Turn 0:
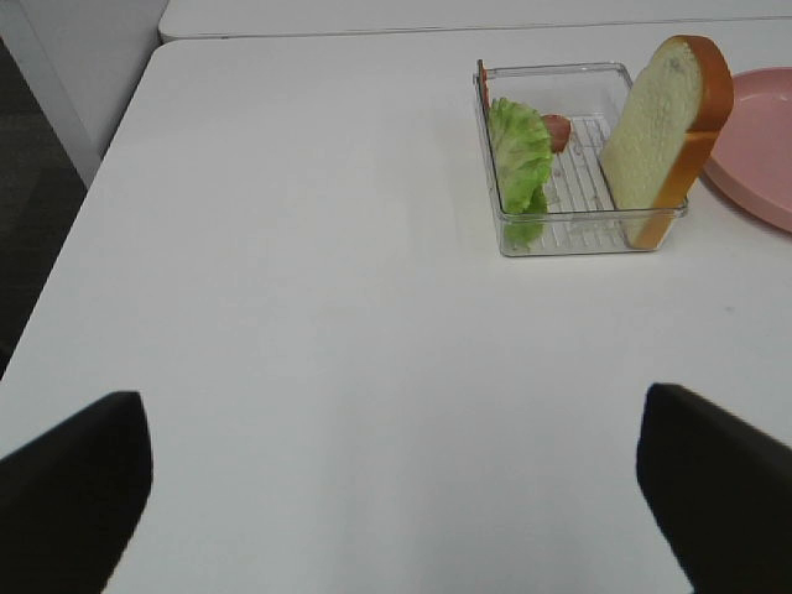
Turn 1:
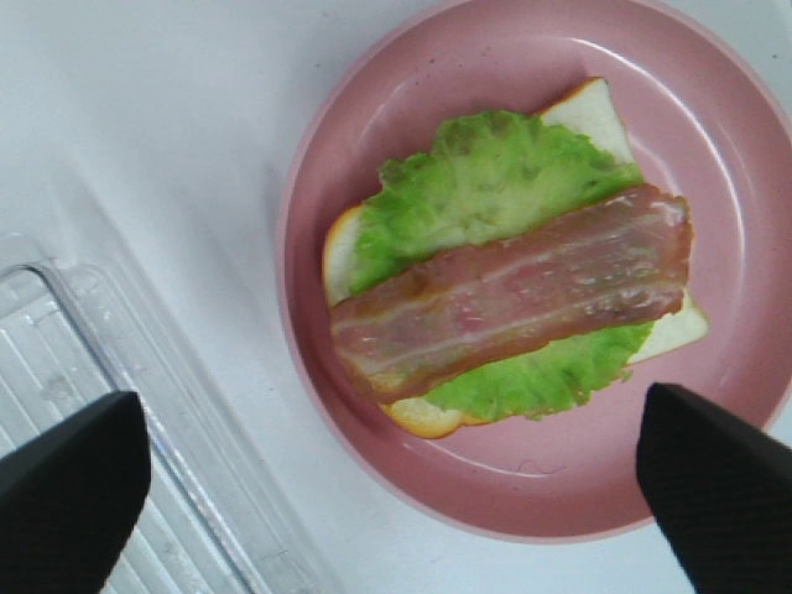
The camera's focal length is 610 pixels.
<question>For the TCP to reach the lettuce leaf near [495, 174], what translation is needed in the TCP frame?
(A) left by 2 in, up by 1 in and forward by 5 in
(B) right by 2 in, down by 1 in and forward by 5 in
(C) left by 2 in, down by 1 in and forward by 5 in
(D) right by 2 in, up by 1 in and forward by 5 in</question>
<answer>(D) right by 2 in, up by 1 in and forward by 5 in</answer>
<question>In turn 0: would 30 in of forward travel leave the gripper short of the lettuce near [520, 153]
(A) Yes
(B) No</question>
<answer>(B) No</answer>
